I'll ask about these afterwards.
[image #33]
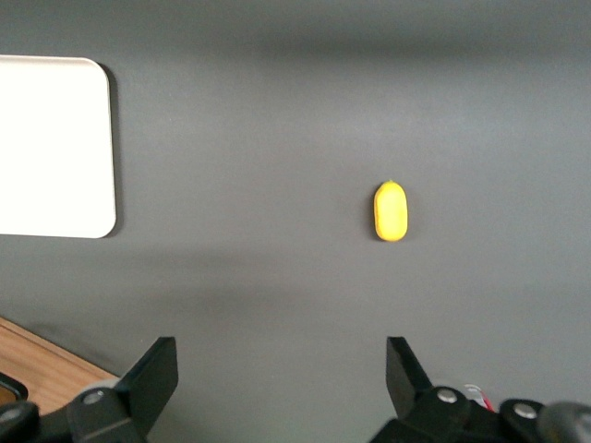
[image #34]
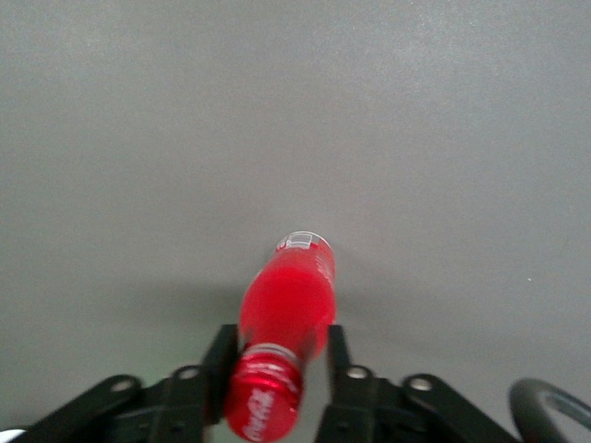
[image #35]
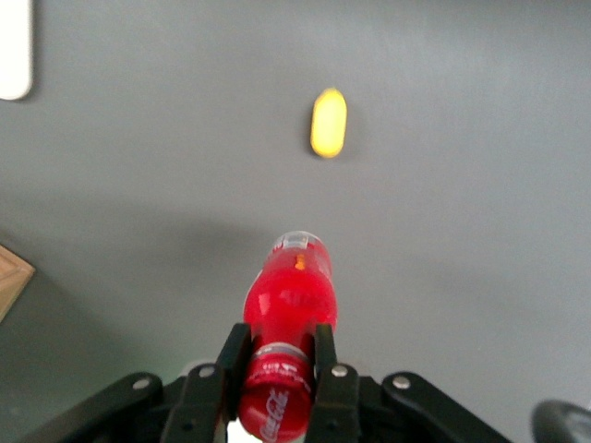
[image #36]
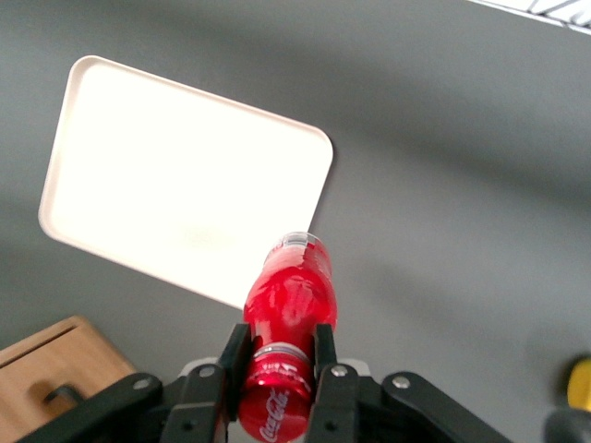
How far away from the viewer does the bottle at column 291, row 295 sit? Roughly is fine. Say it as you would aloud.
Fifteen centimetres.
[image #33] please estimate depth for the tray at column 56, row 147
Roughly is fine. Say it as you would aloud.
Fifty-four centimetres.
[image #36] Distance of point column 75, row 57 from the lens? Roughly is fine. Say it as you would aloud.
Forty-eight centimetres.
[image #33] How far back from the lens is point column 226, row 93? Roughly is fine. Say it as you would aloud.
Fifty-two centimetres.
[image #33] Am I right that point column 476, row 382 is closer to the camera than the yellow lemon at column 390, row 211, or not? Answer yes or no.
No.
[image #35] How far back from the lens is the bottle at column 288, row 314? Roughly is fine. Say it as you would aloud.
Fifteen centimetres.
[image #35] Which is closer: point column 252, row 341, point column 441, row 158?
Point column 252, row 341.
